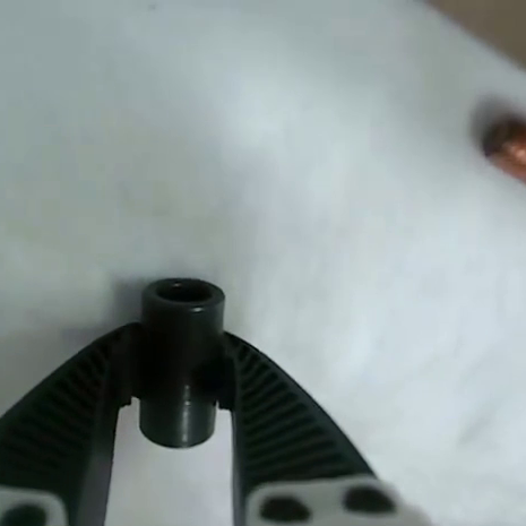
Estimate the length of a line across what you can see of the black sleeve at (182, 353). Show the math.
True size ~ 4.2 cm
Endpoints: (179, 447), (186, 279)
Size in the image = sqrt((186 - 179)**2 + (447 - 279)**2) = 168 px
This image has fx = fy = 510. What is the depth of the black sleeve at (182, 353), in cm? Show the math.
Distance from the camera = focal length * true size / size in the image = 510 * 4.2 / 168 = 12.8 cm
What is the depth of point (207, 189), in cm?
12.8
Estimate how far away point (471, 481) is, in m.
0.154
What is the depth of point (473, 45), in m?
0.113
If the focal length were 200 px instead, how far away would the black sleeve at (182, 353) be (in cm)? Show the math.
Distance from the camera = focal length * true size / size in the image = 200 * 4.2 / 168 = 5.0 cm
